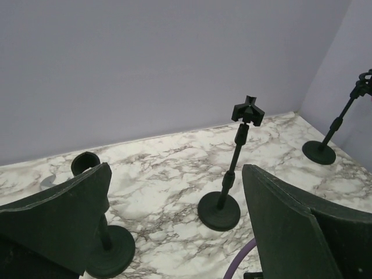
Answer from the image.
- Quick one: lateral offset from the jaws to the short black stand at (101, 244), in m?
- For the short black stand at (101, 244): 0.175 meters to the left.
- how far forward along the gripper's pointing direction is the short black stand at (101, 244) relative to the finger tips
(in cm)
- Something like 6.0 centimeters.
